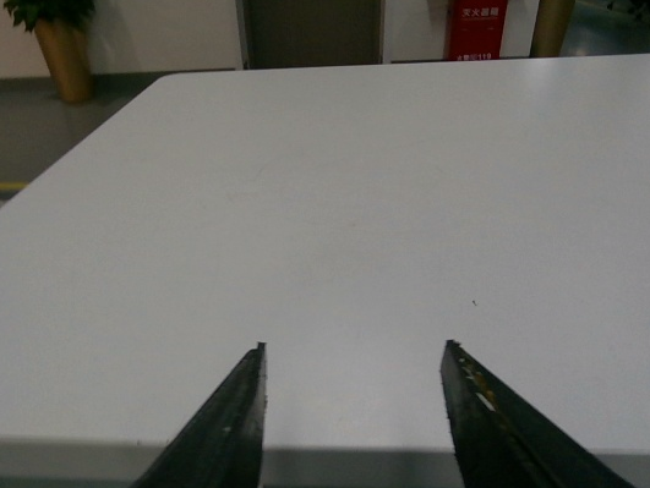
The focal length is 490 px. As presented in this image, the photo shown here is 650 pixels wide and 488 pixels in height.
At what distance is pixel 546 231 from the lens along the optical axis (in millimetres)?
306

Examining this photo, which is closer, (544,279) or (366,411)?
(366,411)

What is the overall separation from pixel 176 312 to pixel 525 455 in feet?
0.67

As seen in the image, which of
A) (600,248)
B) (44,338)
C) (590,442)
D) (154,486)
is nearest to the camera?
(154,486)

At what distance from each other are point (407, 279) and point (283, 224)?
9.8cm

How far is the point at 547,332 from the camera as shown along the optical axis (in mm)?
226

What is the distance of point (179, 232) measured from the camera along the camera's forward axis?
0.32 metres

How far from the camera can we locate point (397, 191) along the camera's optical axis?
0.36 m

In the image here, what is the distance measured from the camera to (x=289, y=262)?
28.4 centimetres

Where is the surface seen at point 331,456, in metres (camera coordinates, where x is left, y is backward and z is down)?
(-0.002, -0.177, 0.078)

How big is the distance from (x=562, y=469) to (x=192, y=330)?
7.60 inches

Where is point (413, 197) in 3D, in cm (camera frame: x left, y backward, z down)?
(-6.2, -35.3, -3.3)

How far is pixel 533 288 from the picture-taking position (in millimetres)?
255

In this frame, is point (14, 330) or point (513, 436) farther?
point (14, 330)

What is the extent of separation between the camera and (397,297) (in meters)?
0.25

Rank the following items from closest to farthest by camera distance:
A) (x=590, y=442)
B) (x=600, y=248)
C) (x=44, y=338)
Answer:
1. (x=590, y=442)
2. (x=44, y=338)
3. (x=600, y=248)

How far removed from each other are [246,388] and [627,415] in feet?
0.54

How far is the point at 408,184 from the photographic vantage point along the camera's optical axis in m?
0.37

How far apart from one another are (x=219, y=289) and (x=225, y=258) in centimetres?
3.1

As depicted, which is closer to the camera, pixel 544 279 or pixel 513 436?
pixel 513 436

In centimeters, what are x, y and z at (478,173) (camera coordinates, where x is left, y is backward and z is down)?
(-11.9, -38.9, -5.5)

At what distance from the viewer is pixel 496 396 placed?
82 mm

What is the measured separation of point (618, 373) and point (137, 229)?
0.28 m
